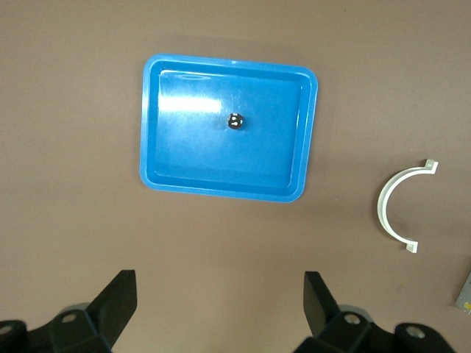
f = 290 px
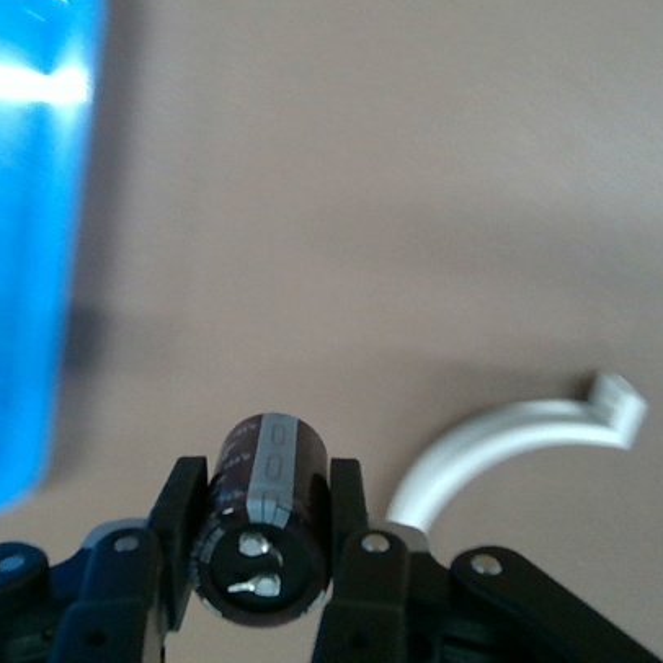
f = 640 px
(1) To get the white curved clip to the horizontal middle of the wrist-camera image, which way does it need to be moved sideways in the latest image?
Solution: left
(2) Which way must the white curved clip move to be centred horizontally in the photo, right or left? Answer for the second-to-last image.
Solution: left
